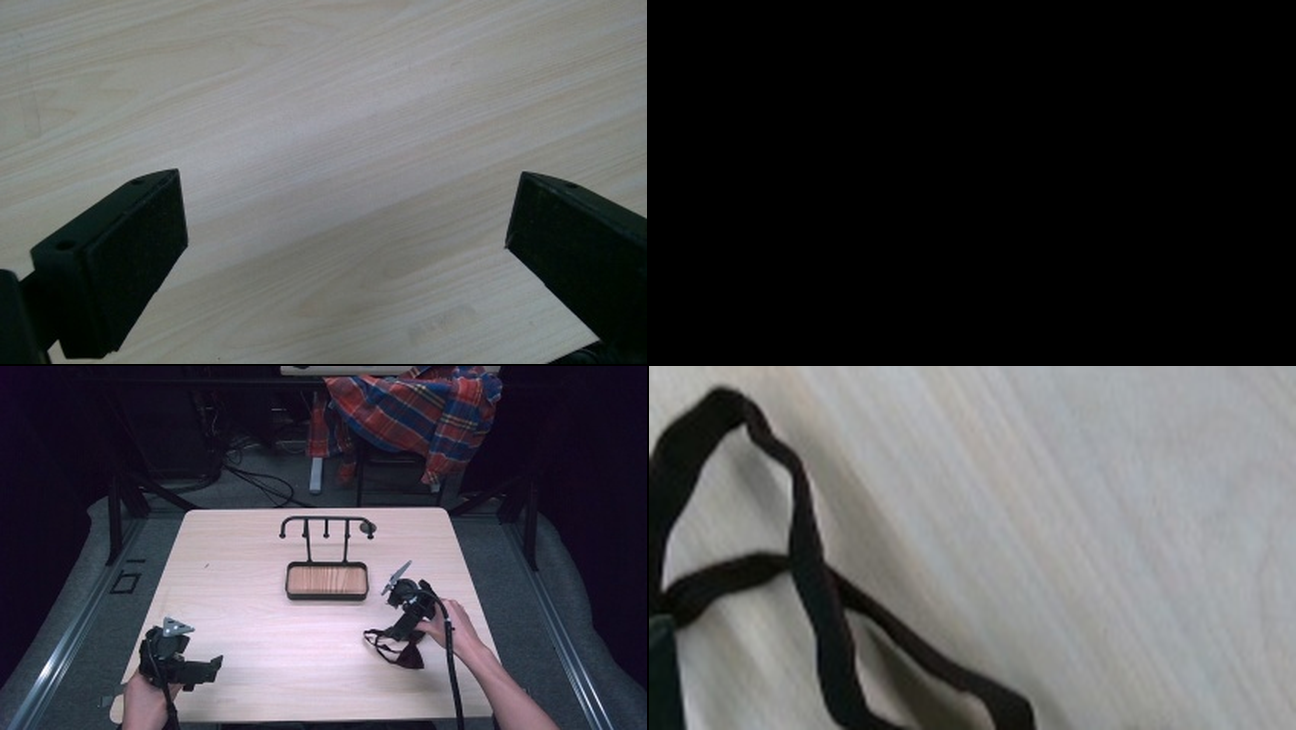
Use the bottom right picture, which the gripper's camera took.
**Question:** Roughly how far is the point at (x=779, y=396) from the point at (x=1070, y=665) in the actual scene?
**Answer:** 8.1 centimeters.

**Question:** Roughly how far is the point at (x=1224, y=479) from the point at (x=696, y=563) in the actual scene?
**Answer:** 11.1 centimeters.

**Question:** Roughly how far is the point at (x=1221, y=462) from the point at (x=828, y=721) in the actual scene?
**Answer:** 9.8 centimeters.

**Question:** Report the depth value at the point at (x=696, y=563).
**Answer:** 15.2 centimeters.

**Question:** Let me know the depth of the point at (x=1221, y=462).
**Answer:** 16.4 centimeters.

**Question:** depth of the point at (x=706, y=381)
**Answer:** 15.5 centimeters.

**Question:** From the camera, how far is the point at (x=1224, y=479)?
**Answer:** 16.3 centimeters.

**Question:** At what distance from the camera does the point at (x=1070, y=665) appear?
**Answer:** 15.8 centimeters.

